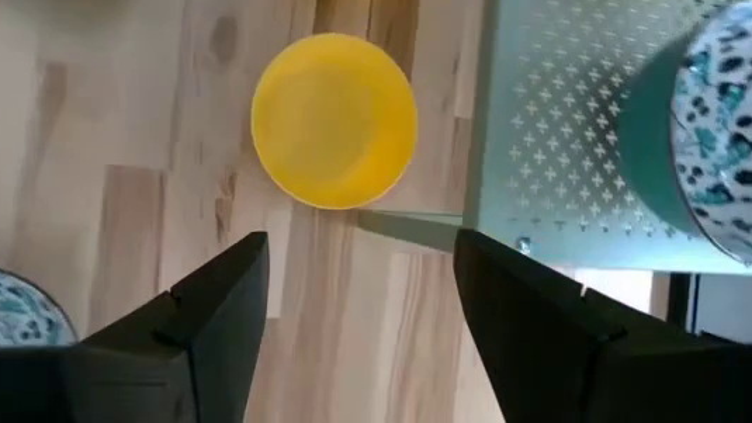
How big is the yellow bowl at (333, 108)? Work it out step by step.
True span ≈ 12.2 cm
Opposite edges: (334, 34), (334, 208)
Span in the image = 208 - 34 = 174 px
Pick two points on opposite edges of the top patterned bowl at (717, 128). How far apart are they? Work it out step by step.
True span ≈ 9.7 cm
Opposite edges: (718, 14), (718, 246)
Span in the image = 246 - 14 = 232 px
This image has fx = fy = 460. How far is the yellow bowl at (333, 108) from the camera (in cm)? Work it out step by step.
Depth = focal length · true span / span in the image = 460 · 12.2 / 174 = 32.3 cm
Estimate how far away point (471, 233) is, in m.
0.101
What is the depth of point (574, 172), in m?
0.237
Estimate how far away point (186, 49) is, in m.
0.329
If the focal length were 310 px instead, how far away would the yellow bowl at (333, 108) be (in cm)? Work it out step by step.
Depth = focal length · true span / span in the image = 310 · 12.2 / 174 = 21.7 cm
